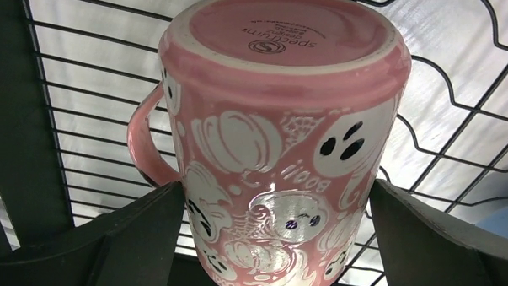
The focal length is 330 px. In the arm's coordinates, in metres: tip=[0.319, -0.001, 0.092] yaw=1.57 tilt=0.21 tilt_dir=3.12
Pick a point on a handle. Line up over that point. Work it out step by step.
Handle: at (150, 164)
Where the gripper would land: (276, 188)
Error right in the image ≈ -0.056 m
Error up in the image ≈ 0.010 m
Image right, in the arm's axes = (cos(yaw), sin(yaw)) = (cos(1.57), sin(1.57)) = (0.001, 1.000)
Image up, in the arm's axes = (-sin(yaw), cos(yaw)) = (-1.000, 0.001)
Move = error right × image right + error up × image up = -0.056 × (0.001, 1.000) + 0.010 × (-1.000, 0.001) = (-0.010, -0.056) m
Goal = tip + move = (0.319, -0.001) + (-0.010, -0.056) = (0.309, -0.057) m
Distance to move = √((-0.010)² + (-0.056)²) = 0.057 m
Lined up already (within 0.02 m)? 0.057 ≥ 0.02, so no
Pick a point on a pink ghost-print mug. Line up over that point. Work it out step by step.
Pink ghost-print mug: at (283, 83)
Where the gripper would land: (276, 188)
Error right in the image ≈ 0.003 m
Error up in the image ≈ 0.068 m
Image right, in the arm's axes = (cos(yaw), sin(yaw)) = (cos(1.57), sin(1.57)) = (0.001, 1.000)
Image up, in the arm's axes = (-sin(yaw), cos(yaw)) = (-1.000, 0.001)
Move = error right × image right + error up × image up = 0.003 × (0.001, 1.000) + 0.068 × (-1.000, 0.001) = (-0.068, 0.003) m
Goal = tip + move = (0.319, -0.001) + (-0.068, 0.003) = (0.251, 0.002) m
Distance to move = √((-0.068)² + 0.003²) = 0.068 m
Lined up already (within 0.02 m)? 0.068 ≥ 0.02, so no
